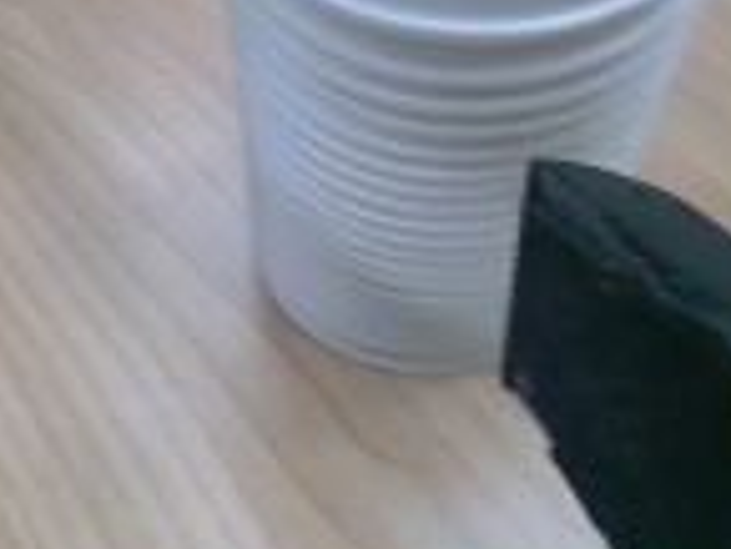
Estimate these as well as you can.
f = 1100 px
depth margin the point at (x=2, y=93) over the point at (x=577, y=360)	17.5 centimetres
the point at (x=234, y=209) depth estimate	25.6 centimetres
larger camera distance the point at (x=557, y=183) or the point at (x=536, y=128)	The point at (x=536, y=128)
